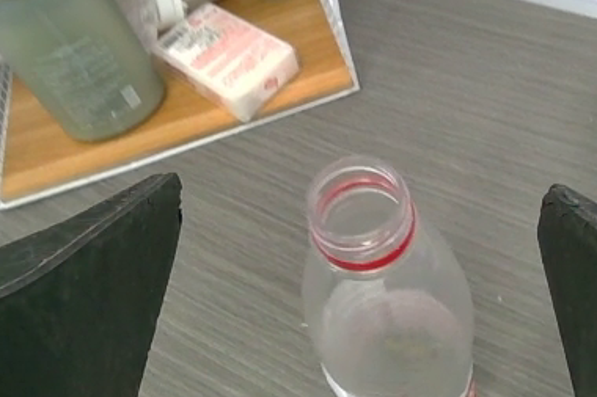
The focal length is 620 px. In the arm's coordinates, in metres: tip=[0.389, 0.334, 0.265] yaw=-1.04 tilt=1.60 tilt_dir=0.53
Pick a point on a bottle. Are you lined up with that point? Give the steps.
Bottle: pixel (387, 302)
Where the gripper would land if lowered vertically: (375, 266)
Offset right in the image ≈ 0.001 m
Offset up in the image ≈ -0.002 m
Image right, in the arm's axes = (cos(yaw), sin(yaw)) = (cos(-1.04), sin(-1.04)) = (0.506, -0.862)
Image up, in the arm's axes = (-sin(yaw), cos(yaw)) = (0.862, 0.506)
Move = offset right × image right + offset up × image up = 0.001 × (0.506, -0.862) + (-0.002) × (0.862, 0.506) = (-0.001, -0.002) m
Goal = tip + move = (0.389, 0.334) + (-0.001, -0.002) = (0.388, 0.332) m
Length of the move = √((-0.001)² + (-0.002)²) = 0.002 m
Lined up (within 0.02 m)? 0.002 < 0.02, so yes
